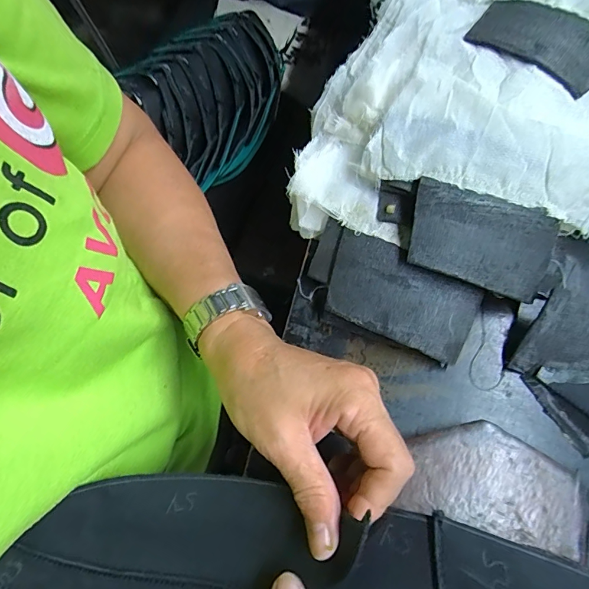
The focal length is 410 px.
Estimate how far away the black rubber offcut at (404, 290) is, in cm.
29.7
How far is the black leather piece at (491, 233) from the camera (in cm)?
28.9
